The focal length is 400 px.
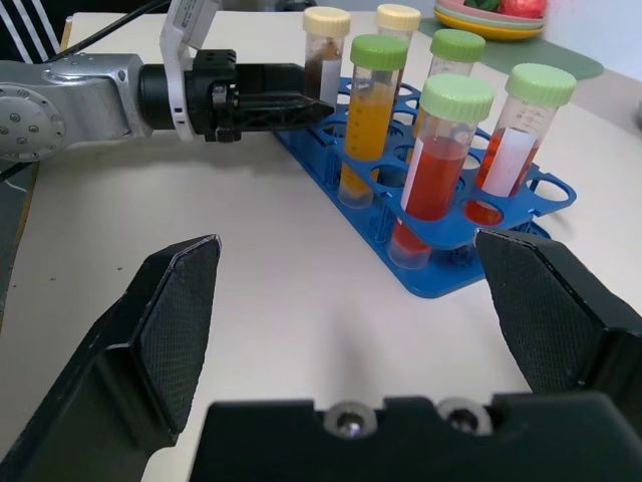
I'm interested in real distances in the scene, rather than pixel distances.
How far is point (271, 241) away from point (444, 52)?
0.551 feet

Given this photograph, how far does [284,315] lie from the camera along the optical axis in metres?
0.224

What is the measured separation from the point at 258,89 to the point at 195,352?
0.929ft

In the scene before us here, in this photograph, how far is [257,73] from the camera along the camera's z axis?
320 mm

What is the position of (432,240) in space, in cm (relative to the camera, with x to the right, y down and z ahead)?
(6.3, -0.1, 21.8)

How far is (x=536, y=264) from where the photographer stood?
7.8cm

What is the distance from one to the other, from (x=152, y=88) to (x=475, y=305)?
26.5cm

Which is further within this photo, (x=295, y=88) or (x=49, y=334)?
(x=295, y=88)

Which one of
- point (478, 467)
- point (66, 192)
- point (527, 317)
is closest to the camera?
point (478, 467)

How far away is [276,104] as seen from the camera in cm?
28.8

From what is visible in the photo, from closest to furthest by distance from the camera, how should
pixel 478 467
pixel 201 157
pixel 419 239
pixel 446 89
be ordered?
pixel 478 467, pixel 446 89, pixel 419 239, pixel 201 157

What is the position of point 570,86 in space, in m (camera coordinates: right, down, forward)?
(0.132, -0.081, 0.206)

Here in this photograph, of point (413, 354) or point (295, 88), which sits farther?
point (295, 88)

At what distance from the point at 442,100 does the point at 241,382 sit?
0.165m

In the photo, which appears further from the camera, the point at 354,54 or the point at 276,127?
the point at 276,127

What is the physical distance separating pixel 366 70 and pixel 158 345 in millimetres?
216

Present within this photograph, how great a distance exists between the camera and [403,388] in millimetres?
196

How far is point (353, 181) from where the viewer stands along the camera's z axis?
0.285 metres

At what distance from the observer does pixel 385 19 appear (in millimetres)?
300

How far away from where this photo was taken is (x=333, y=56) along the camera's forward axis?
0.961ft

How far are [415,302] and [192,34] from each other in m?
0.229

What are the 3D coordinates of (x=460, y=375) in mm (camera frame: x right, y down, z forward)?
(73, 68, 204)

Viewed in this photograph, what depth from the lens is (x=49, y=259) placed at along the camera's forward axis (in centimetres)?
24.4
